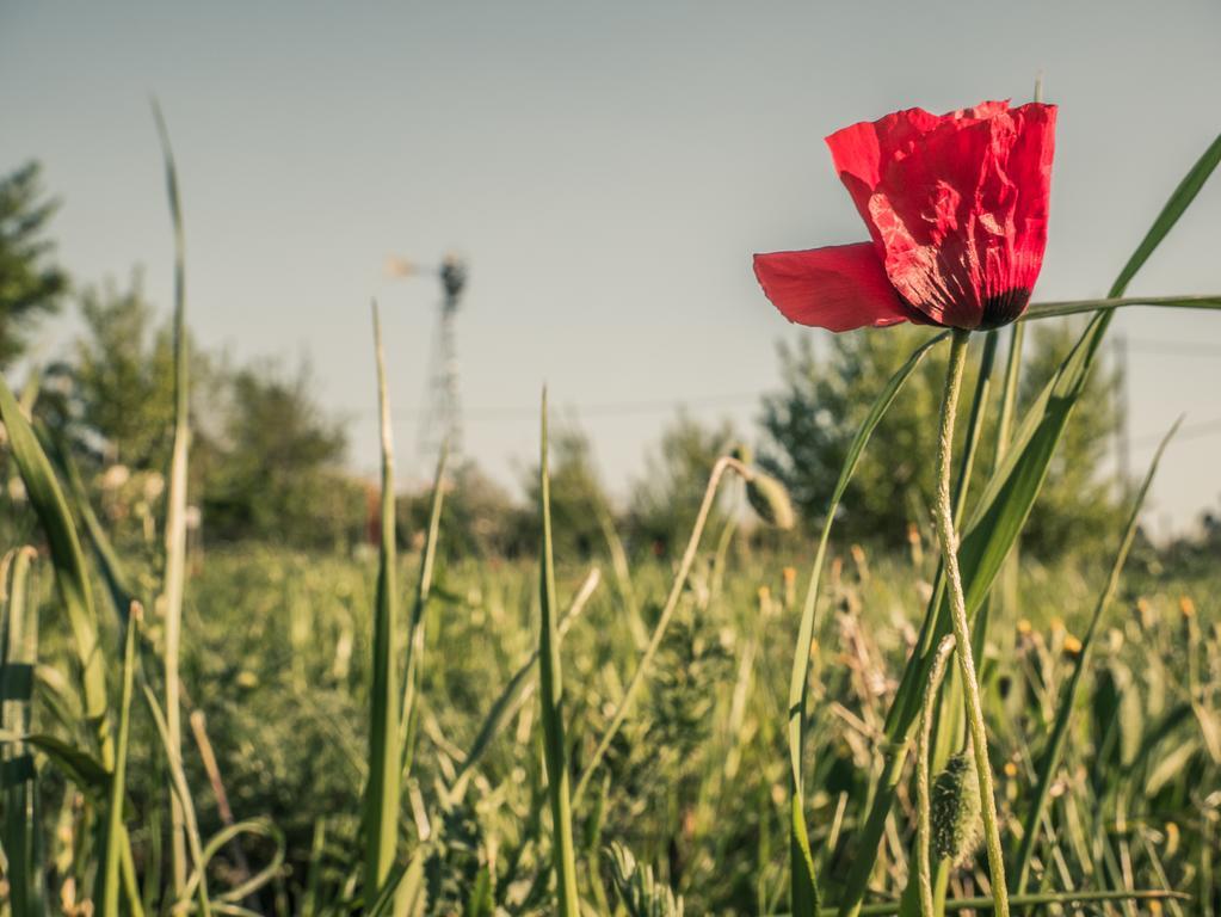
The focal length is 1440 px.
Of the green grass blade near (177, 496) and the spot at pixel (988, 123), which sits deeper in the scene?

The green grass blade near (177, 496).

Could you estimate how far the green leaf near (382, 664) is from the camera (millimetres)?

362 mm.

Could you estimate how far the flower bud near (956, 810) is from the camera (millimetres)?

293 mm.

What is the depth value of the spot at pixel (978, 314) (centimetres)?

28.3 cm.

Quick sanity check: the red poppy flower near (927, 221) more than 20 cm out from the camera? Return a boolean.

True

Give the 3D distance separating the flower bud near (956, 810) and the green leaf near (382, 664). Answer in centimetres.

14.7 cm.

